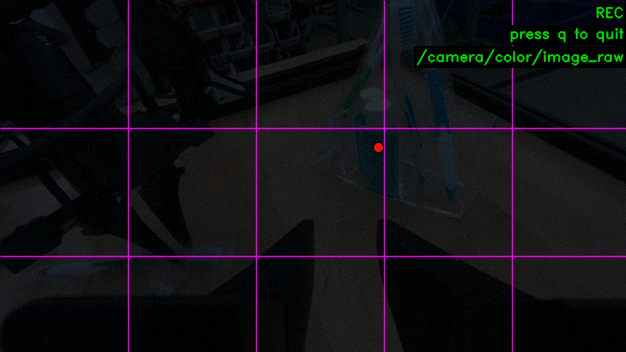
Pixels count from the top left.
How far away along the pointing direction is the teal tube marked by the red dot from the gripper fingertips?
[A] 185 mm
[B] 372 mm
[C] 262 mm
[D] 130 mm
[A] 185 mm
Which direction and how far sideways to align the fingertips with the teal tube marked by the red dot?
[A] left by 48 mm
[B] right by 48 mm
[B] right by 48 mm
